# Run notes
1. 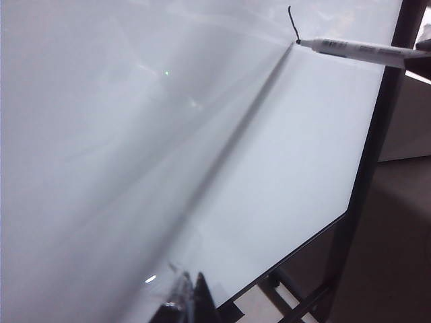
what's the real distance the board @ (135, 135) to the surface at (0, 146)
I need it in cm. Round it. 9 cm.
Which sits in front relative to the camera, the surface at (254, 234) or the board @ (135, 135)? The board @ (135, 135).
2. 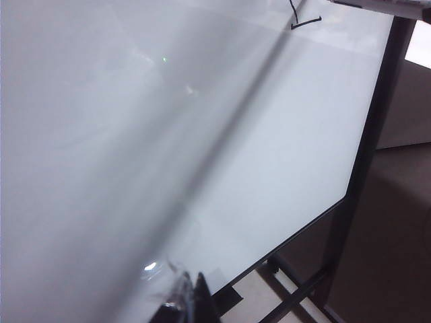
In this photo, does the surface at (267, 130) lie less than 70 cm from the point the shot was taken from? Yes.
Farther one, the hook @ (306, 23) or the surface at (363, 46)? The surface at (363, 46).
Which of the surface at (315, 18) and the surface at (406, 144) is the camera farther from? The surface at (406, 144).
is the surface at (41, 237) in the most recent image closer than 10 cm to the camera No.
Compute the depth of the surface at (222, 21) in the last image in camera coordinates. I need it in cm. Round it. 26 cm.
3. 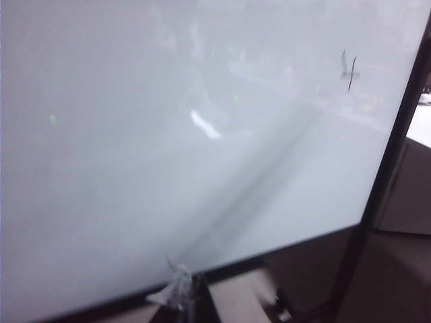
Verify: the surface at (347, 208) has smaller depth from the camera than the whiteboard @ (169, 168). No.
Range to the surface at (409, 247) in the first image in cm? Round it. 133 cm.
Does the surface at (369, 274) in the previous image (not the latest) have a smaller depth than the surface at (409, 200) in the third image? Yes.
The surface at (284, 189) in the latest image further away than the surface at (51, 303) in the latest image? Yes.
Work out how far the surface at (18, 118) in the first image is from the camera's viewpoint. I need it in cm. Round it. 20 cm.
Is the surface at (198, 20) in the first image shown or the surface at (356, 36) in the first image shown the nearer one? The surface at (198, 20) in the first image shown.
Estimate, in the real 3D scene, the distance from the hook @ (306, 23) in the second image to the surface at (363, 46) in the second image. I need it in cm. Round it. 13 cm.
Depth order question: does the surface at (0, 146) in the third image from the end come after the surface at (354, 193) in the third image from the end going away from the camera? No.
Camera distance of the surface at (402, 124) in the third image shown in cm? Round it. 69 cm.
